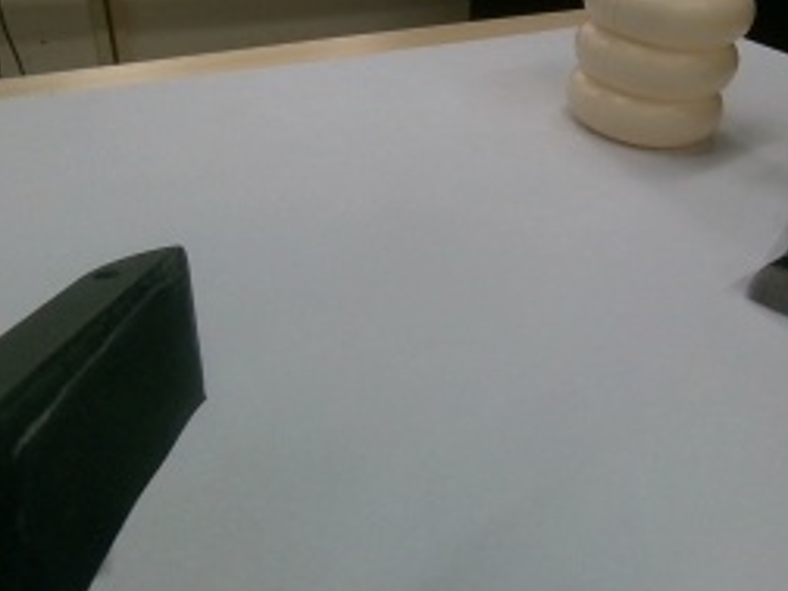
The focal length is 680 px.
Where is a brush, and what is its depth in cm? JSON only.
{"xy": [777, 289], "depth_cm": 29.5}
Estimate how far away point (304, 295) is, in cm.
27.3
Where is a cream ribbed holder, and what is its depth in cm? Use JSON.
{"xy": [670, 14], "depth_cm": 37.8}
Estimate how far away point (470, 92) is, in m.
0.481
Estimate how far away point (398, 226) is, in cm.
32.3
